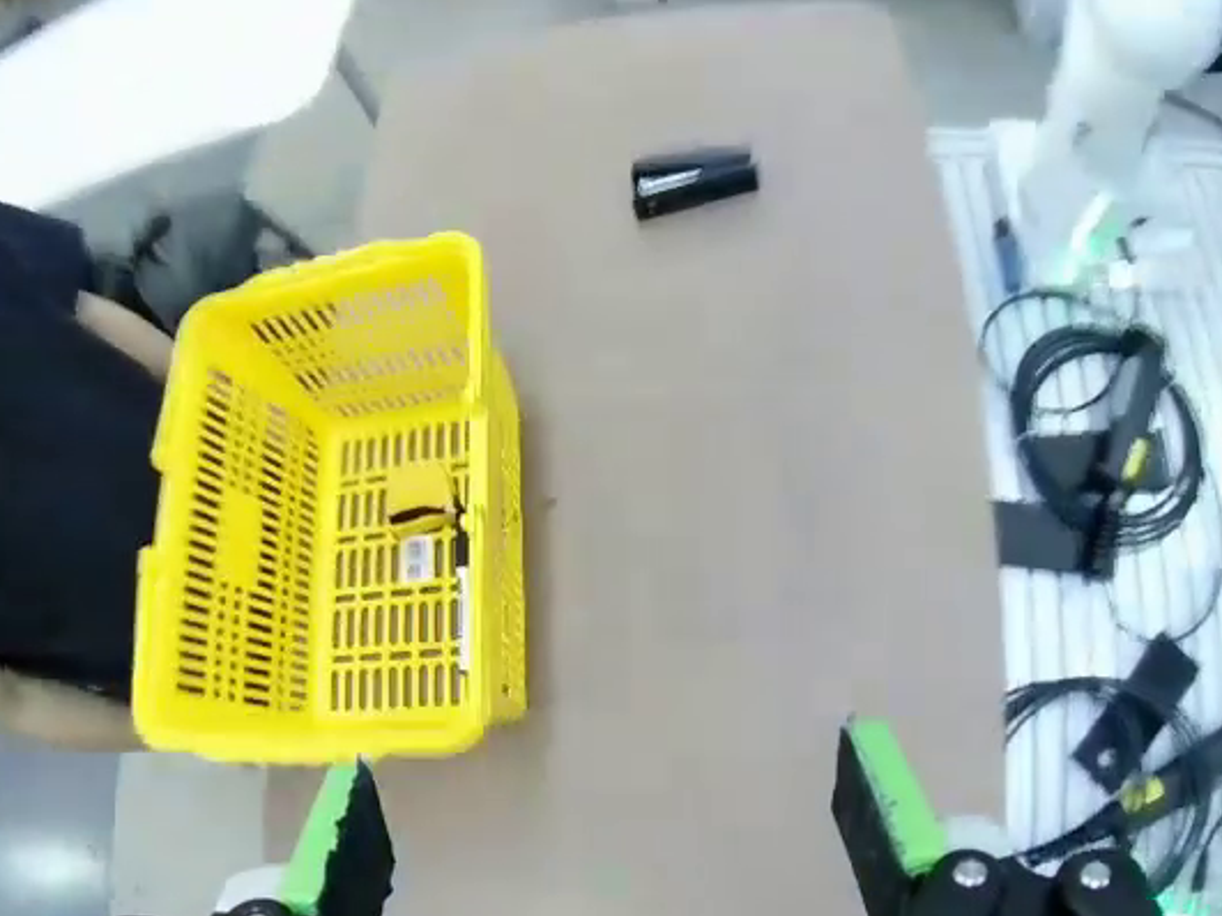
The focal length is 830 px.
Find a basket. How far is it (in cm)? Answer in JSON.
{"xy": [339, 507], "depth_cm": 73.3}
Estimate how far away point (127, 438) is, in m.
0.721
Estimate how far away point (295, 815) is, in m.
0.657
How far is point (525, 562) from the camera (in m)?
0.677
